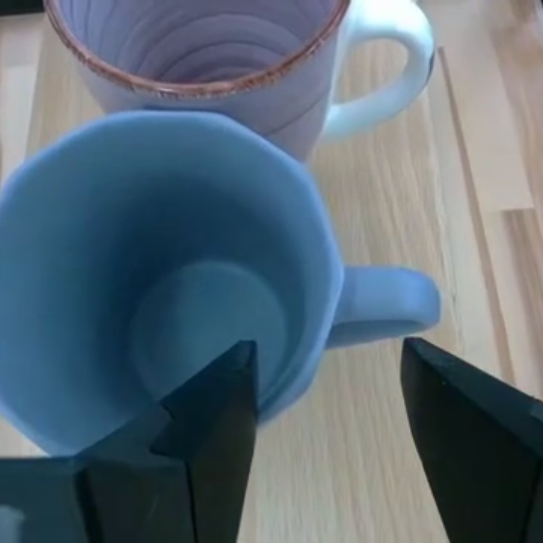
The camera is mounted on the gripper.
Fingertips: closer than 0.04 m to the handle near (391,303)? Answer in JSON.
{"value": true}
